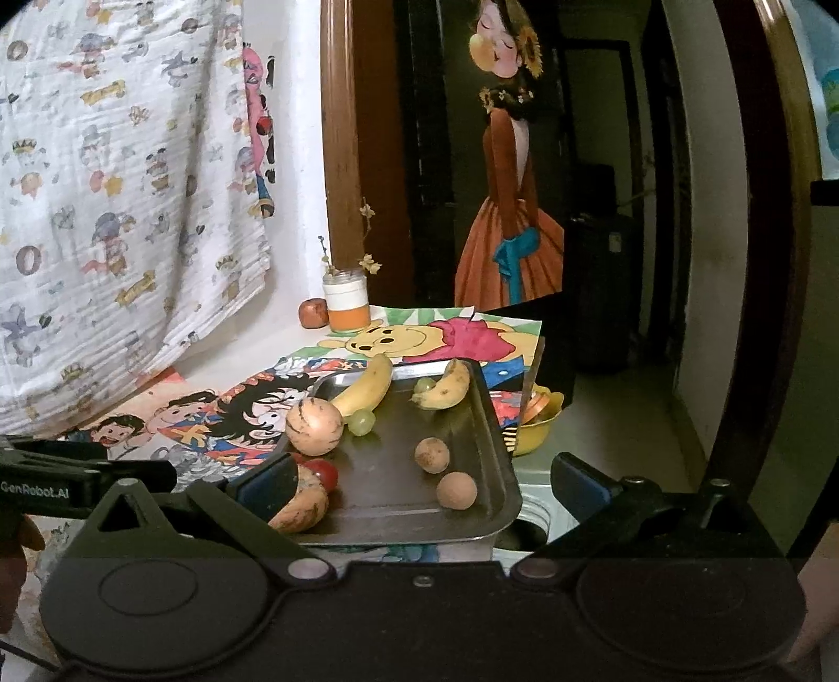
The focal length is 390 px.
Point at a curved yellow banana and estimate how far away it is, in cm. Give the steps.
Location: (368, 392)
Opposite edges: (357, 379), (380, 401)
Size in the image = √((380 − 357)² + (401 − 379)²) = 32 px
Actual size ≈ 3.5 cm
Distance from the camera = focal length × actual size / size in the image = 390 × 3.5 / 32 = 42.7 cm
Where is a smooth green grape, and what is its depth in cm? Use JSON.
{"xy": [359, 422], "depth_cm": 37.6}
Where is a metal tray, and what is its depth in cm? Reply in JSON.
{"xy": [383, 500], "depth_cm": 28.7}
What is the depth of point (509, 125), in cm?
106.5
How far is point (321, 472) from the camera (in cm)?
28.7
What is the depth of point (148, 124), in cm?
37.1
